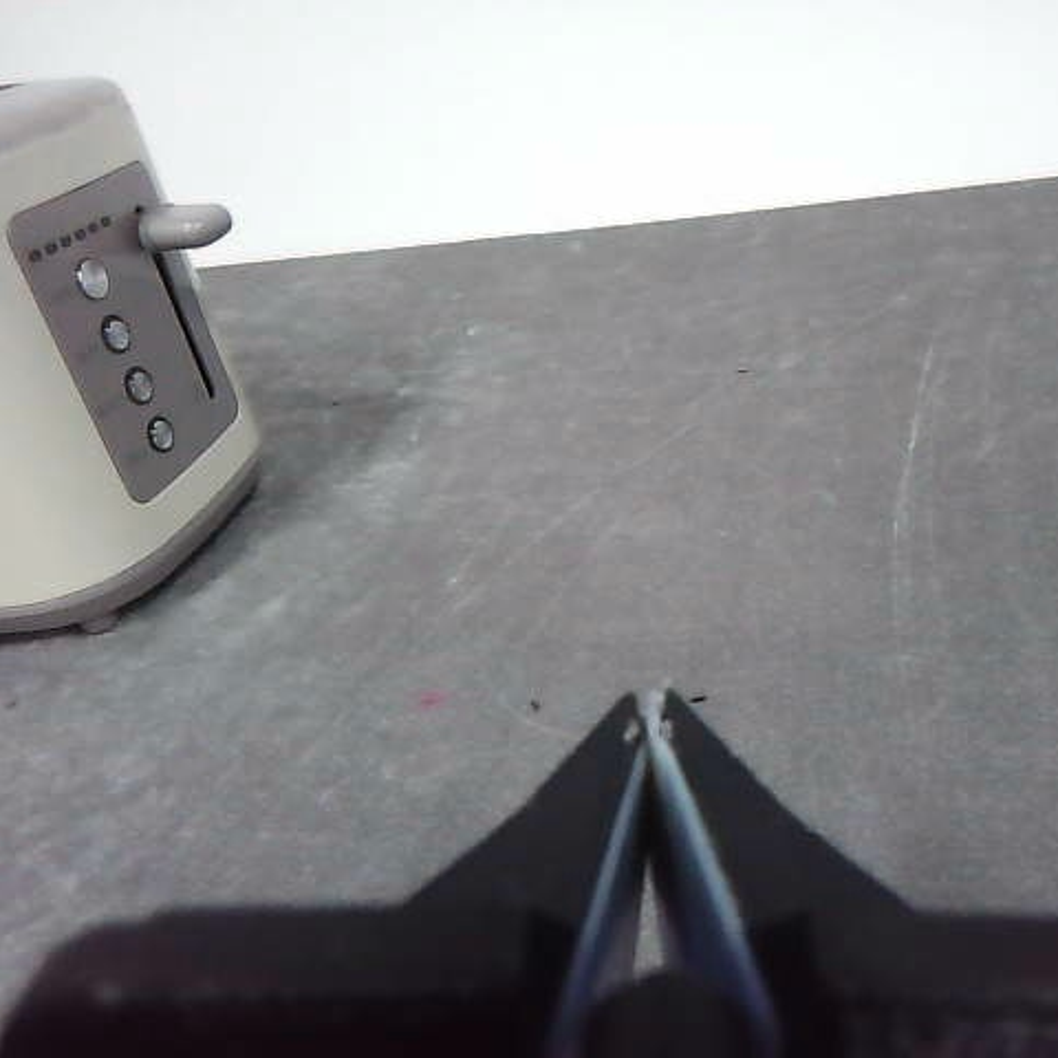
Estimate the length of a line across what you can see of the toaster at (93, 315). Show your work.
Physical span ≈ 20.7 cm
Endpoints: (93, 80), (93, 629)
Apparent span = 629 − 80 = 549 px
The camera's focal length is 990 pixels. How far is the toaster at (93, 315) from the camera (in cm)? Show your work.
Depth = focal length × physical span ÷ apparent span = 990 × 20.7 ÷ 549 = 37.3 cm
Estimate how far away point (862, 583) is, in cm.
34.8
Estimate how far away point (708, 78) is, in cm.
69.3
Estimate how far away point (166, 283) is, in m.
0.389
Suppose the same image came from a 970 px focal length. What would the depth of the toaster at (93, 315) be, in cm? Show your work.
Depth = focal length × physical span ÷ apparent span = 970 × 20.7 ÷ 549 = 36.6 cm
